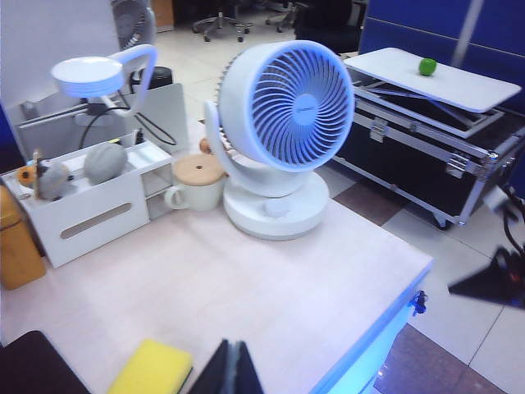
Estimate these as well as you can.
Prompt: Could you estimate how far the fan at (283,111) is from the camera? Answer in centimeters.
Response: 55.3

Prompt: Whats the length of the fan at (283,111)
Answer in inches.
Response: 13.0

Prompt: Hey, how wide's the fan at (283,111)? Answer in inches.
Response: 8.7

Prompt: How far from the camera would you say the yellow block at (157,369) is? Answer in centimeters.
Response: 45.0

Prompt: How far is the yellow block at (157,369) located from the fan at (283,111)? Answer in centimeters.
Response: 38.4

